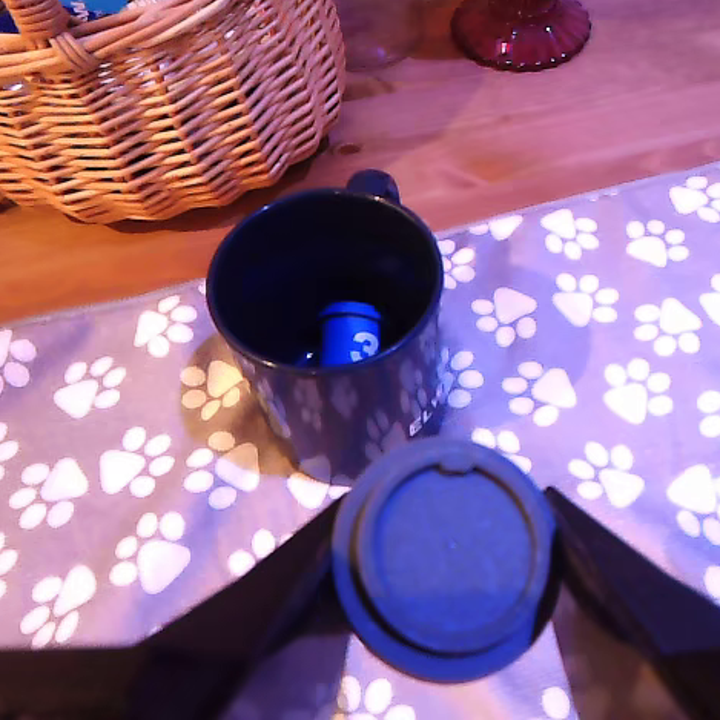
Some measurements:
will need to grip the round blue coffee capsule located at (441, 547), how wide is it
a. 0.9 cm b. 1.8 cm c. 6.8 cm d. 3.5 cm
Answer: d
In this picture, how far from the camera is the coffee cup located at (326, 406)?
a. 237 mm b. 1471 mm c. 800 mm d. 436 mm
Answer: a
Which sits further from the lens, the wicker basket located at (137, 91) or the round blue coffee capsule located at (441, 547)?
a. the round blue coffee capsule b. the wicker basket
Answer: b
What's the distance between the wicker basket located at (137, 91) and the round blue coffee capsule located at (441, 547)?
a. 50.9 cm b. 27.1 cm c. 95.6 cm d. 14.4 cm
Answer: b
